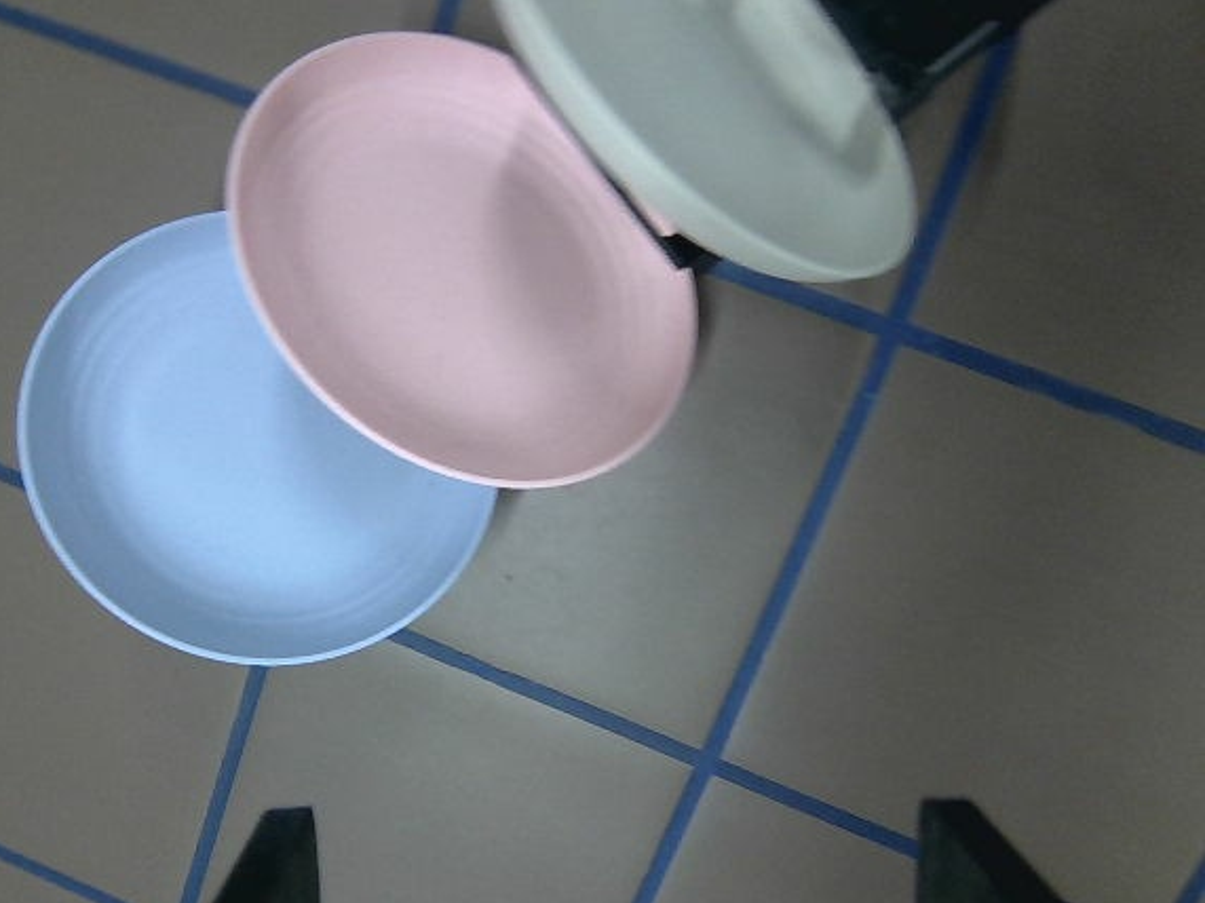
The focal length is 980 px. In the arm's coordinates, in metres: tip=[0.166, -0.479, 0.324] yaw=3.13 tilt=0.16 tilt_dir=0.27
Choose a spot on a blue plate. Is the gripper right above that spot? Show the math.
Blue plate: pixel (207, 501)
Going straight down, the gripper lands at: (669, 481)
Error right in the image ≈ -0.220 m
Error up in the image ≈ -0.002 m
Image right, in the arm's axes = (cos(yaw), sin(yaw)) = (cos(3.13), sin(3.13)) = (-1.000, 0.012)
Image up, in the arm's axes = (-sin(yaw), cos(yaw)) = (-0.012, -1.000)
Move = error right × image right + error up × image up = -0.220 × (-1.000, 0.012) + (-0.002) × (-0.012, -1.000) = (0.220, -0.001) m
Goal = tip + move = (0.166, -0.479) + (0.220, -0.001) = (0.386, -0.480) m
Distance to move = √(0.220² + (-0.001)²) = 0.220 m
Lined up (within 0.02 m)? 0.220 ≥ 0.02, so no
